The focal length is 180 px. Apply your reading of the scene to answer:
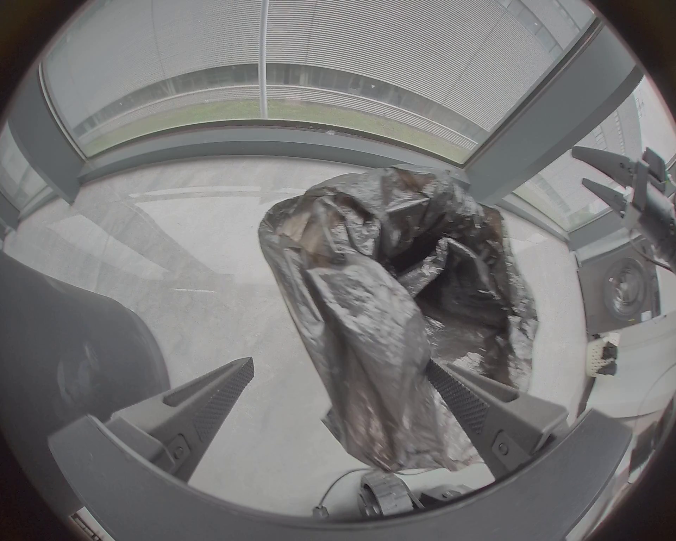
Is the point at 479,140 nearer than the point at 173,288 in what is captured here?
No

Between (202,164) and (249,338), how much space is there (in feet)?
1.305

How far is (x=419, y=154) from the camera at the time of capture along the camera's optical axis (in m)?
0.445

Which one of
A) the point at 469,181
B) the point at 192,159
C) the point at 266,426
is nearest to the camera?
the point at 266,426

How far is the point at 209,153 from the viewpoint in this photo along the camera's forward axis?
0.328m

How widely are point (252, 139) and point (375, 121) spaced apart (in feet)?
0.985

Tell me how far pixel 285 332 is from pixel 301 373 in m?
0.078

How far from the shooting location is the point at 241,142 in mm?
324

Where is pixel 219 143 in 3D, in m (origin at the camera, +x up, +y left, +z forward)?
(0.289, 0.269, 0.314)

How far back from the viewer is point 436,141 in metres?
0.425

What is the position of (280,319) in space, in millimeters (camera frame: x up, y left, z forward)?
(-88, 105, 318)

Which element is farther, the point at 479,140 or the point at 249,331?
the point at 479,140

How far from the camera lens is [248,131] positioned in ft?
1.059

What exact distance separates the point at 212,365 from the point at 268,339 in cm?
10.8

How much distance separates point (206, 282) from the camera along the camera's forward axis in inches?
11.18

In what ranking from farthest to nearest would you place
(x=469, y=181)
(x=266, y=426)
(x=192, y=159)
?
(x=469, y=181) > (x=192, y=159) > (x=266, y=426)

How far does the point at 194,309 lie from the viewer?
0.930 feet

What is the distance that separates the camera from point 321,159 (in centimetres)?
40.0

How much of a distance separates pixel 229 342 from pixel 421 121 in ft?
2.163

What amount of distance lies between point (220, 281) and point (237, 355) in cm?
13.1

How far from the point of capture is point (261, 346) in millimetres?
291

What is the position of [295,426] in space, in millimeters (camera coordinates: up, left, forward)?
(-267, 74, 254)

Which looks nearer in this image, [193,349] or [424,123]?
[193,349]
